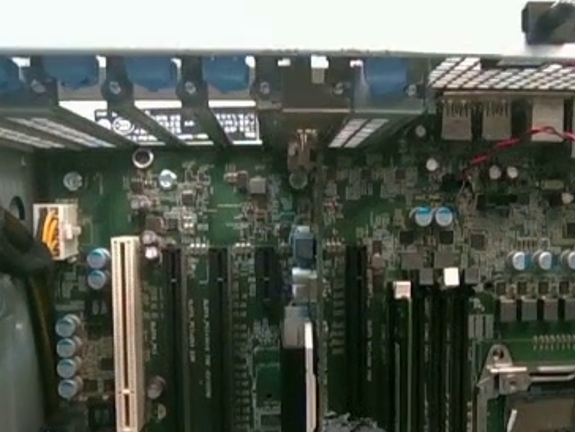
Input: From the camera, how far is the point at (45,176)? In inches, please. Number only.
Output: 11.1
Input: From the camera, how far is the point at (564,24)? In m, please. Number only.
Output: 0.135
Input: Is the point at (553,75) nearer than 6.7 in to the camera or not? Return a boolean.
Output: False
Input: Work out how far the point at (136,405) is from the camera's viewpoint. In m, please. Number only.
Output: 0.271
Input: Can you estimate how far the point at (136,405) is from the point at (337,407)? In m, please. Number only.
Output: 0.090
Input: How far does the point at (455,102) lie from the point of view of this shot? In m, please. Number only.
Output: 0.266
